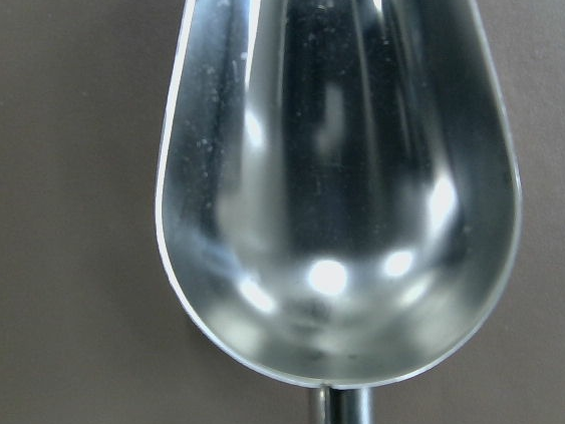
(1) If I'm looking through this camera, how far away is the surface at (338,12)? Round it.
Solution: Along the camera's viewing axis, the surface at (338,12) is 15 centimetres out.
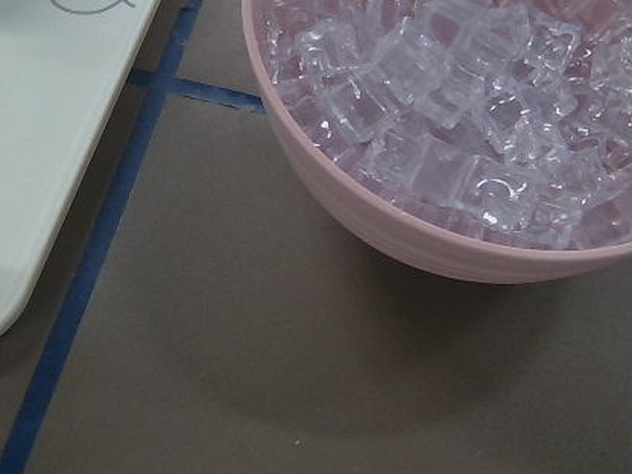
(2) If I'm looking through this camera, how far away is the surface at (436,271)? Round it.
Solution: Along the camera's viewing axis, the surface at (436,271) is 26 centimetres out.
